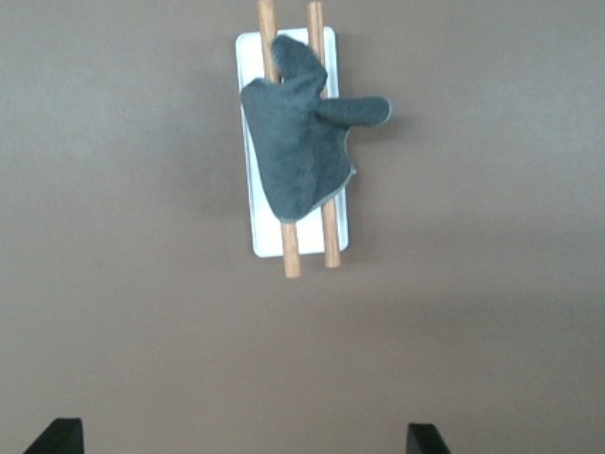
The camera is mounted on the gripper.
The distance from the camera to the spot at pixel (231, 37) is 23.4 in.
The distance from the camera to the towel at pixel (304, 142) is 17.1 in.
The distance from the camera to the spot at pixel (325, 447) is 25.7 in.
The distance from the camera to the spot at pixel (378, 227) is 24.6 in.
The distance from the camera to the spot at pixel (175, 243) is 24.3 in.
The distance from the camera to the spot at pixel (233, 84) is 23.6 in.
